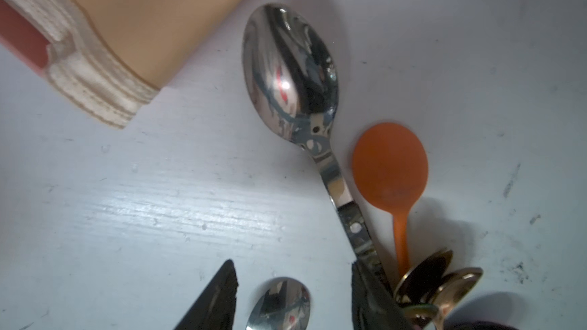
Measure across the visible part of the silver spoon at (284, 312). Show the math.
Actual size ≈ 3.7 cm
Edge pixels: (252, 312), (309, 312)
Apparent size = 309 - 252 = 57 px
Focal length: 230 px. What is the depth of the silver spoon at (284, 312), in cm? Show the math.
Depth = focal length × actual size / apparent size = 230 × 3.7 / 57 = 14.9 cm
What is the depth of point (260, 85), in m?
0.092
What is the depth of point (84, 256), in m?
0.127
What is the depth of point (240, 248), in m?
0.133
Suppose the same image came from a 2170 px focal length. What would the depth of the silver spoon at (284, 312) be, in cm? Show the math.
Depth = focal length × actual size / apparent size = 2170 × 3.7 / 57 = 140.9 cm
